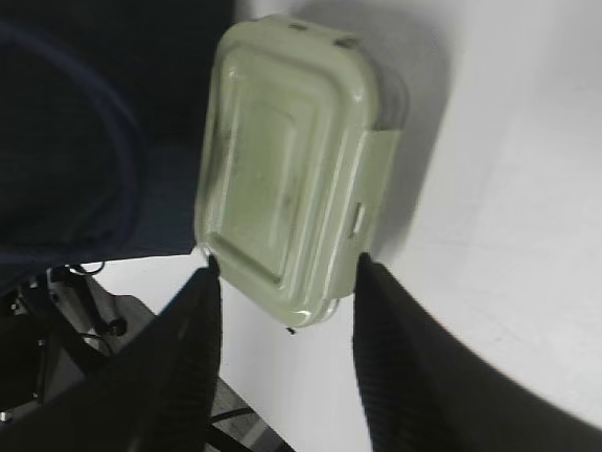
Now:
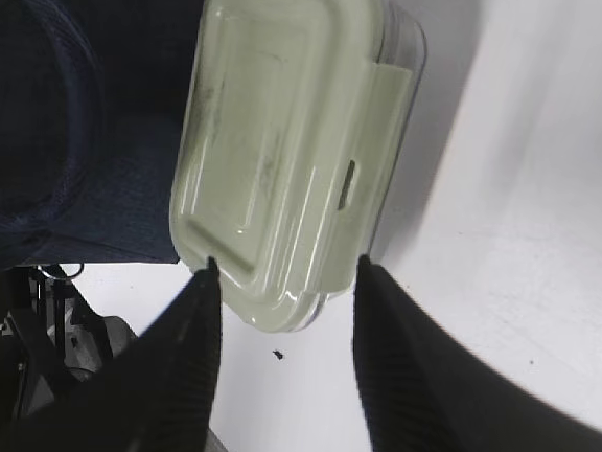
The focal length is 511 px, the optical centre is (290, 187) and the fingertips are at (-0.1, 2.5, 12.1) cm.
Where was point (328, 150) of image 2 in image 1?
[339, 195]
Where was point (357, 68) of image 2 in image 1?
[360, 135]
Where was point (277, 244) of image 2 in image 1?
[300, 264]
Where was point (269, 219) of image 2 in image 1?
[291, 244]
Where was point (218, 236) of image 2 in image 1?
[246, 252]
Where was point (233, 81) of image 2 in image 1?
[249, 128]
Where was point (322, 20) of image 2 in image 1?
[327, 93]
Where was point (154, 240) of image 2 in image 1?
[172, 239]
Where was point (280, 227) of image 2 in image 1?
[302, 251]
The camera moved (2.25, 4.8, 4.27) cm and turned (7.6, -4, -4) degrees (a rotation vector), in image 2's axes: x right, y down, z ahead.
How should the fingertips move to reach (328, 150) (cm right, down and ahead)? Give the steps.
Match in image 1: (339, 195)
Lens distortion: small
With the camera's turn undone = (339, 195) rotated by (-7.6, 4, 4) degrees = (373, 268)
Parallax in y = 268 − 150 = 118 px
Pixels from centre = 268 − 187 = 81 px
Depth = (focal length × move down − pixels from centre × move ahead) ÷ parallax = (511 × 4.8 − 81 × 4.27) ÷ 118 = (2452.8 − 345.87) ÷ 118 = 2106.93 ÷ 118 = 17.9 cm
Right of the camera = (x − centre x) × depth ÷ focal length = (328 − 290) × 17.9 ÷ 511 = 1.3 cm
Down from the camera = (y − centre y) × depth ÷ focal length = (150 − 187) × 17.9 ÷ 511 = -1.3 cm
From the fingertips = (right, down, depth) − fingertips = (1.3, -1.3, 17.9) − (-0.1, 2.5, 12.1) = (1.4, -3.8, 5.8) cm
Between the fingers? no
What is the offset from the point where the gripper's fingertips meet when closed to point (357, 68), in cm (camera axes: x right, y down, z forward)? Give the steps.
Match in image 1: (360, 135)
Lens distortion: small
With the camera's turn undone = (360, 135) rotated by (-7.6, 4, 4) degrees = (398, 209)
Parallax in y = 209 − 68 = 141 px
Pixels from centre = 209 − 187 = 22 px
Depth = (focal length × move down − pixels from centre × move ahead) ÷ parallax = (511 × 4.8 − 22 × 4.27) ÷ 141 = (2452.8 − 93.94) ÷ 141 = 2358.86 ÷ 141 = 16.7 cm
Right of the camera = (x − centre x) × depth ÷ focal length = (357 − 290) × 16.7 ÷ 511 = 2.2 cm
Down from the camera = (y − centre y) × depth ÷ focal length = (68 − 187) × 16.7 ÷ 511 = -3.9 cm
From the fingertips = (right, down, depth) − fingertips = (2.2, -3.9, 16.7) − (-0.1, 2.5, 12.1) = (2.3, -6.4, 4.6) cm
Between the fingers? no
